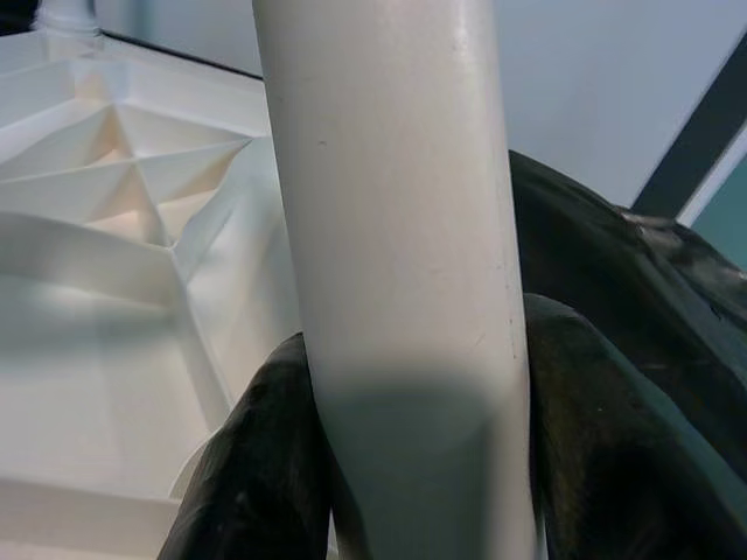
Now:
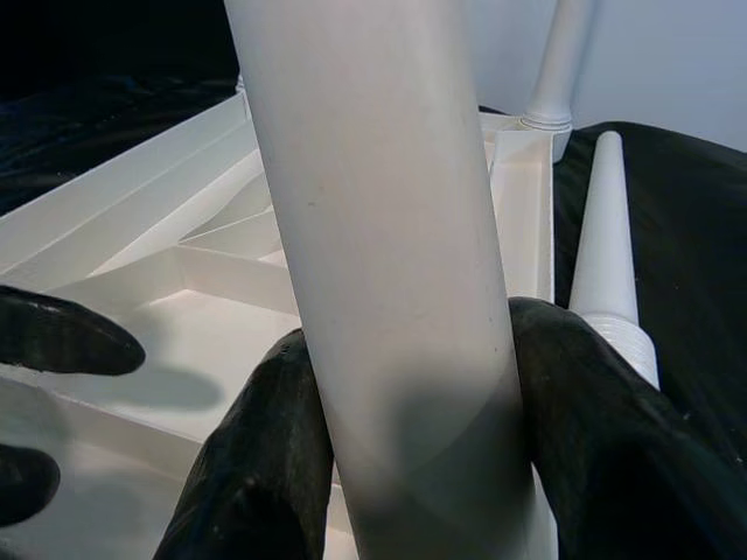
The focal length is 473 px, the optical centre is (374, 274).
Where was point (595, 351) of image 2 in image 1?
on the gripper
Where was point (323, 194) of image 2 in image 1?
moved
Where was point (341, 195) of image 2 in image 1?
moved
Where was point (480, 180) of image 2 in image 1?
moved
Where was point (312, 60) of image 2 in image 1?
moved
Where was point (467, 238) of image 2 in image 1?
moved
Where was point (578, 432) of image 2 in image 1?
on the gripper
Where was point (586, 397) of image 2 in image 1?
on the gripper
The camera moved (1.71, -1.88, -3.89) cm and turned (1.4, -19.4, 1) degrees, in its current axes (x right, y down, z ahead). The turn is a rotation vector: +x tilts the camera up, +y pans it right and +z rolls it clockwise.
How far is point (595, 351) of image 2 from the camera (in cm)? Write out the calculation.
Same point in image 1: it moves with the camera, so can't triangulate
Depth ≈ 6.7 cm
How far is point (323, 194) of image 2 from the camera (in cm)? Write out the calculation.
Same point in image 1: it moved, so can't triangulate
Depth ≈ 6.7 cm
